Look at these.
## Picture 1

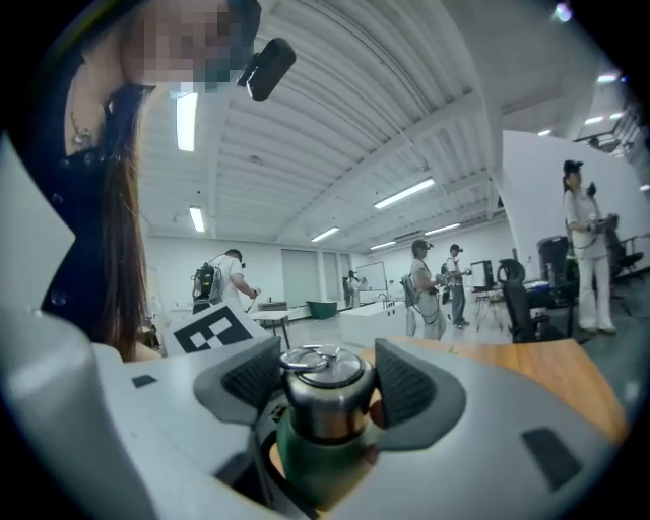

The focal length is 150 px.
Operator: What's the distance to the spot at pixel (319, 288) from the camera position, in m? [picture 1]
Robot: I'd estimate 4.94 meters.
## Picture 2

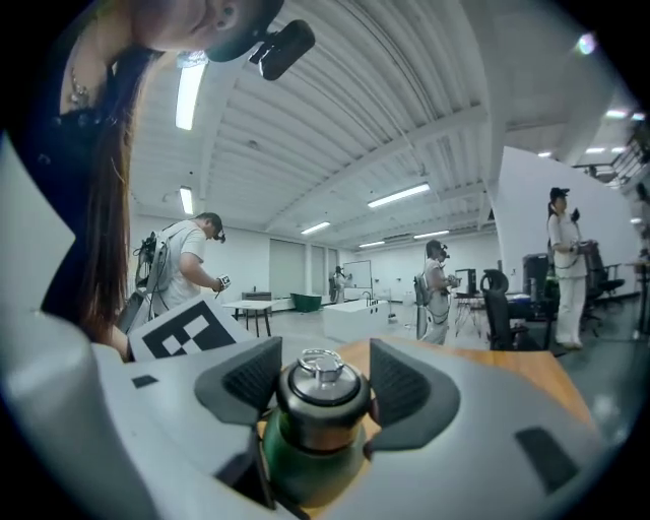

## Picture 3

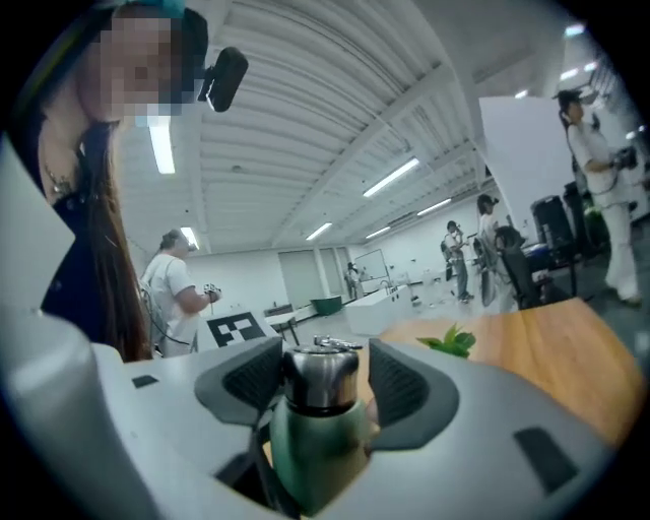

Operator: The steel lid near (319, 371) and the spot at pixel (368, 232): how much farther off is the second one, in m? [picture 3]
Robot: It's 4.96 meters farther away.
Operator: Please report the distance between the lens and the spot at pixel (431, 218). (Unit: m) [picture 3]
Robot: It's 4.21 meters away.
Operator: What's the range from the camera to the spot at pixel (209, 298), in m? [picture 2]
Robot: 0.13 meters.
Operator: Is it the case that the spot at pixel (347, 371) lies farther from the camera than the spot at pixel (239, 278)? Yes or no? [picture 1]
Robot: no
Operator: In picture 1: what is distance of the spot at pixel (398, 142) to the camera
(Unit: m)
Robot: It's roughly 1.49 meters from the lens.
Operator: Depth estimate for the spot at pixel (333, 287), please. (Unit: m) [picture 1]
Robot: It's about 5.09 meters away.
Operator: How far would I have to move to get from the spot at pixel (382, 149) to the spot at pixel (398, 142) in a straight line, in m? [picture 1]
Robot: roughly 0.23 meters
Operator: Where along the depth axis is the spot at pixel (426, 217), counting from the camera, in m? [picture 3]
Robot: I'd estimate 4.27 meters.
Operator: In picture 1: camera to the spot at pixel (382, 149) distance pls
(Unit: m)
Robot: Its depth is about 1.67 meters.
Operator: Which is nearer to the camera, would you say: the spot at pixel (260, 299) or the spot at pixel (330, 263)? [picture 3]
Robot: The spot at pixel (260, 299) is the nearer one.
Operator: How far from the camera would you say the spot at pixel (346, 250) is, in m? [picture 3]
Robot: I'd estimate 5.31 meters.
